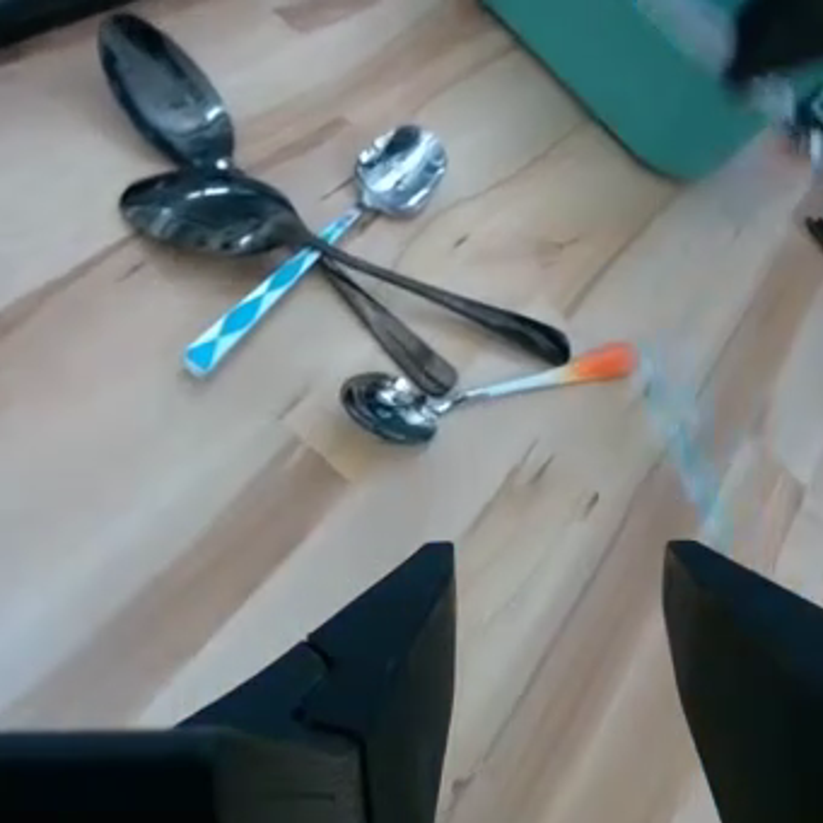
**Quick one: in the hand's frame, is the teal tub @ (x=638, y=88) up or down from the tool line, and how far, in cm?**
You'd move 9.4 cm up.

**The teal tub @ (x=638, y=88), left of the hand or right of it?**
From what I can see, right.

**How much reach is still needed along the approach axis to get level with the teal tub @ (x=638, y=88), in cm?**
Something like 38.9 cm.

